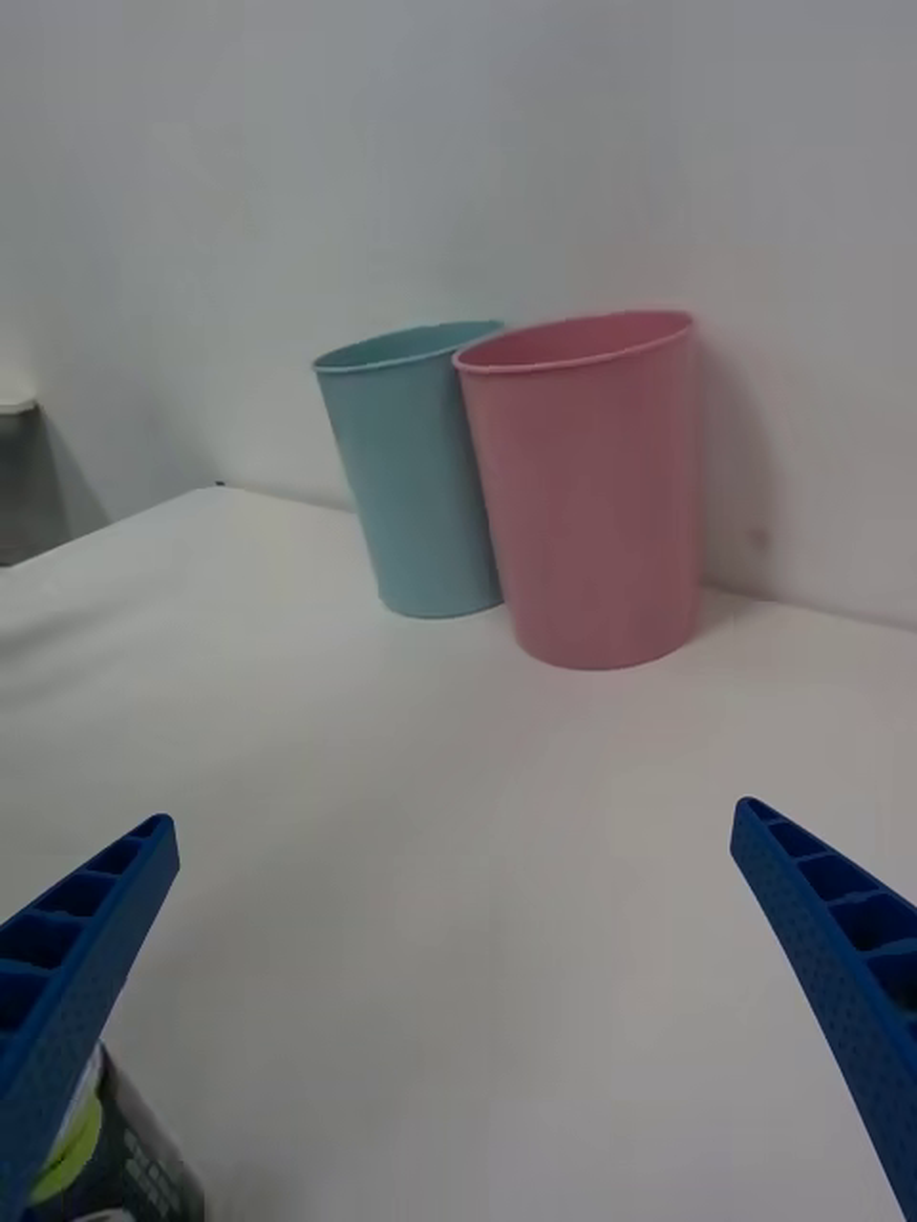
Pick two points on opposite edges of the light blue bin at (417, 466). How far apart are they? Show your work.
True span ≈ 26.3 cm
Opposite edges: (407, 330), (433, 617)
Span in pixels = √((433 − 407)² + (617 − 330)²) = 288 px
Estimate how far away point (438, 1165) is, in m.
0.28
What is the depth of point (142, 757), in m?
0.55
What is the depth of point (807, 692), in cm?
47.9
